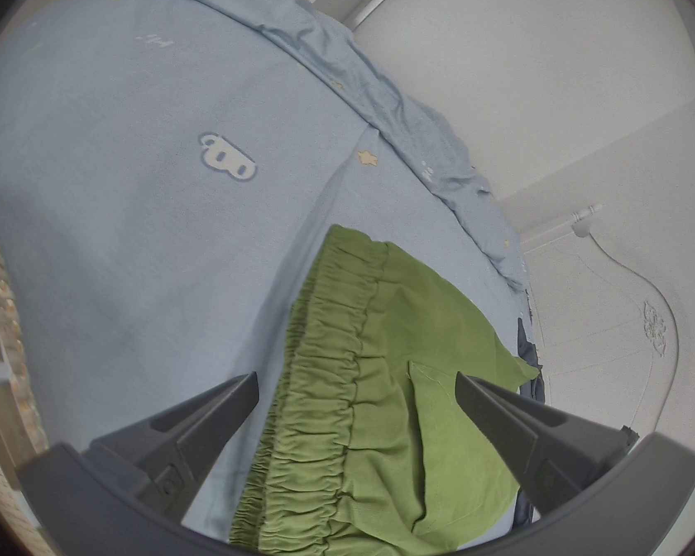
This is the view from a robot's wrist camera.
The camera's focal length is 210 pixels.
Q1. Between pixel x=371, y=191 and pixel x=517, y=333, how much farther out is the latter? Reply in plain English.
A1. Pixel x=517, y=333 sits deeper in the scene than pixel x=371, y=191, by 27.4cm.

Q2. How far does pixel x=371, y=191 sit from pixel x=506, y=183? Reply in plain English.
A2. Taking depth into account, pixel x=506, y=183 and pixel x=371, y=191 are 160.5cm apart.

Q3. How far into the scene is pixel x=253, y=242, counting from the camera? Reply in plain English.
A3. Looking through the camera, pixel x=253, y=242 is about 13.2cm away.

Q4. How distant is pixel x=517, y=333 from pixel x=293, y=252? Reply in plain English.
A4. In the real scene, pixel x=293, y=252 and pixel x=517, y=333 are separated by 68.2cm, point to point.

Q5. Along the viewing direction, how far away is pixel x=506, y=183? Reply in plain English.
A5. Pixel x=506, y=183 appears at a camera distance of 123.8cm.

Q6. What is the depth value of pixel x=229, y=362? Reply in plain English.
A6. From the lens, pixel x=229, y=362 is about 10.0cm away.

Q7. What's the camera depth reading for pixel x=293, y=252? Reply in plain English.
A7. Pixel x=293, y=252 has a depth from the camera of 14.9cm.

